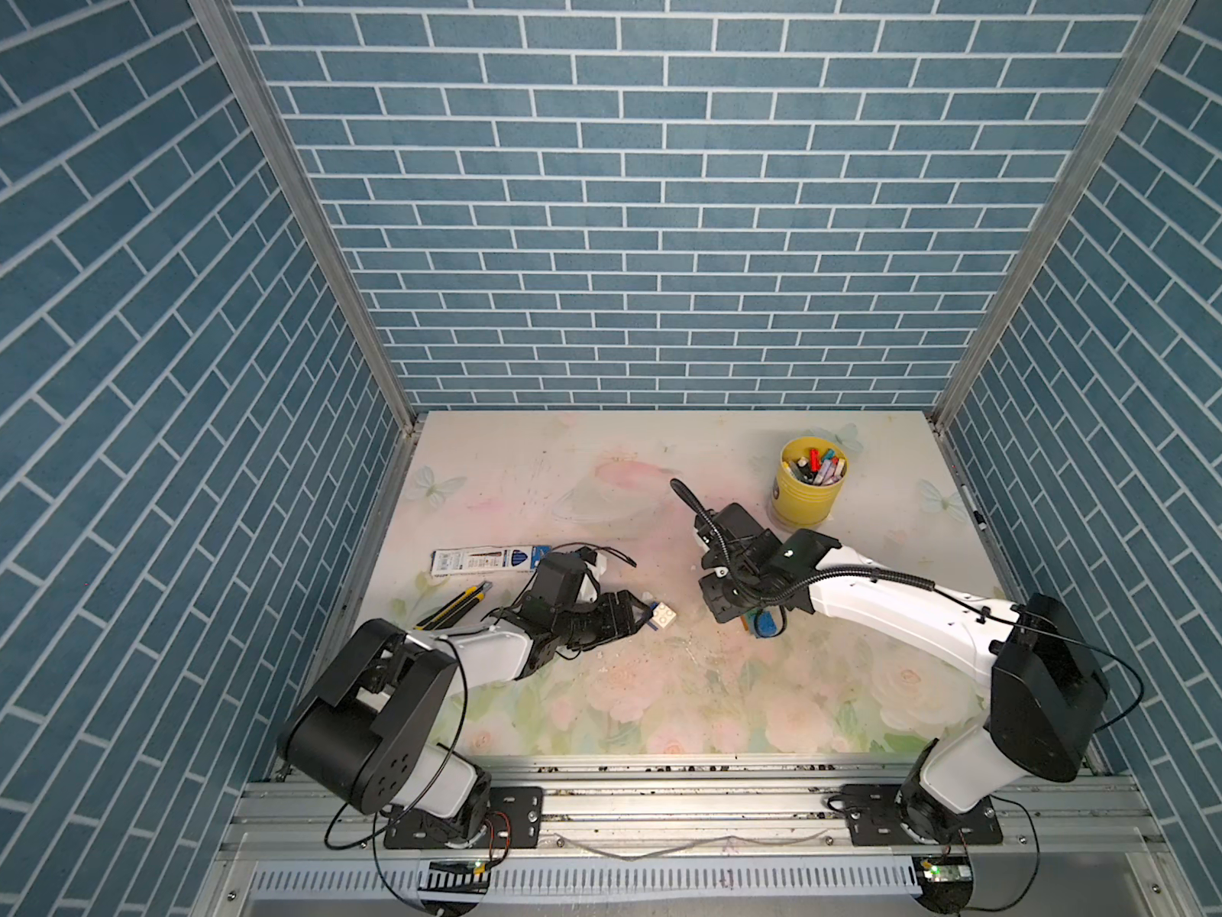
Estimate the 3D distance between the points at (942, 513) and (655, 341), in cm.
65.2
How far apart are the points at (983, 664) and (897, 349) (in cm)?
81.9
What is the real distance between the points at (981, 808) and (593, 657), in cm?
57.9
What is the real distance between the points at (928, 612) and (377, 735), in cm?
47.4
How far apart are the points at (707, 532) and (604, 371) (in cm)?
59.9
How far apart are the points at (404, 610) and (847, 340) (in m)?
0.962
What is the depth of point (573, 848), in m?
0.733
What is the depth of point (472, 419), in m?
1.240
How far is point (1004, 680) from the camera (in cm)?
43.5
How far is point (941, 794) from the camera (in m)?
0.631
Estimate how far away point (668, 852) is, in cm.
72.9
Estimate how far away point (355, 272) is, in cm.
99.9
